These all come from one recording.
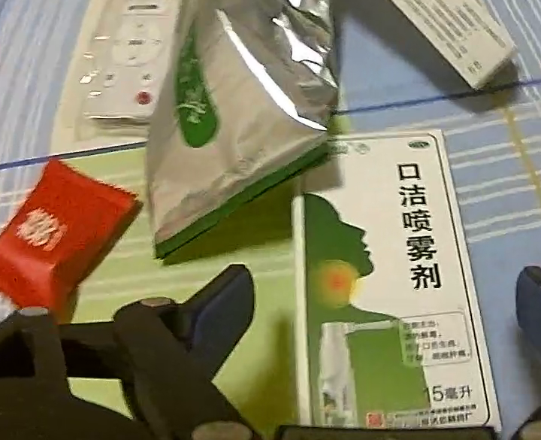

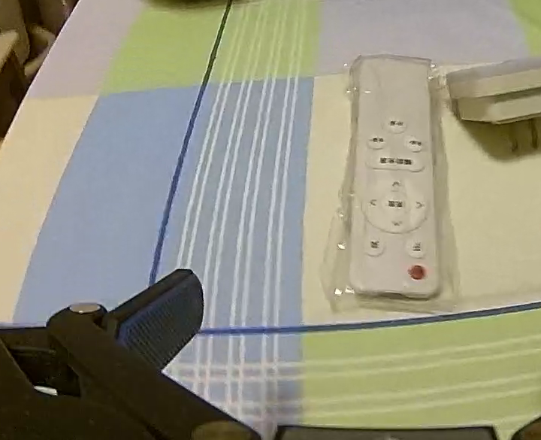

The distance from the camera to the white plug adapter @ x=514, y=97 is 247 mm.
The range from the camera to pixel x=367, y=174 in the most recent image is 263 mm.
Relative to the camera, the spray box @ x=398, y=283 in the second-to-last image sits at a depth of 168 mm.
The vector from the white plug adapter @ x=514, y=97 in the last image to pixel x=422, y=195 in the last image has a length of 66 mm.
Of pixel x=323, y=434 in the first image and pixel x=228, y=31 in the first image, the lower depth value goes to pixel x=323, y=434 in the first image.
